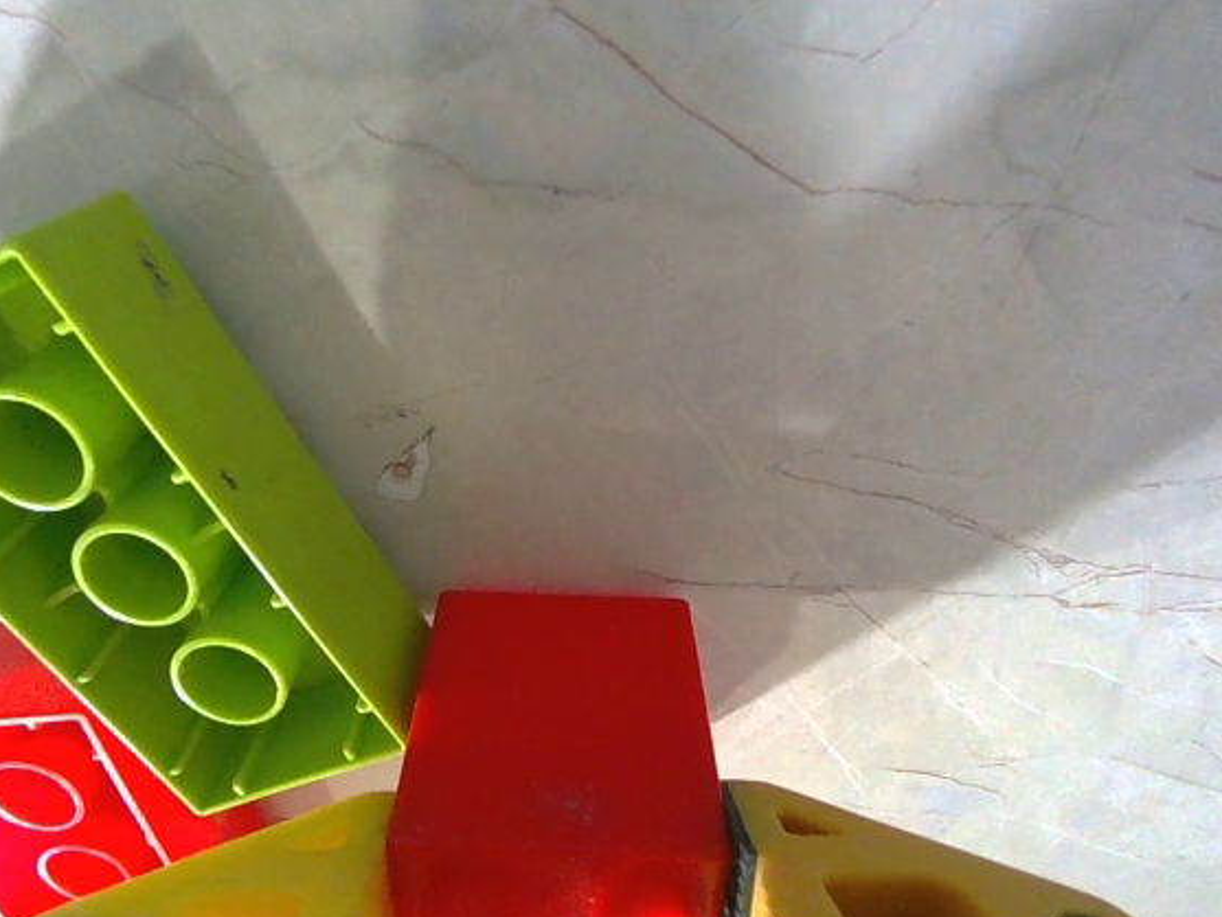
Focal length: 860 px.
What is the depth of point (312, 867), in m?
0.072
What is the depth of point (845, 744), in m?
0.125
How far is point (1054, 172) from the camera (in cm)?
8.3
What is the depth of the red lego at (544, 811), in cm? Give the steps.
Actual span ≈ 3.3 cm
Edge pixels: (393, 811), (736, 811)
Span in the image = 736 − 393 = 343 px
Depth = focal length × actual span ÷ span in the image = 860 × 3.3 ÷ 343 = 8.3 cm
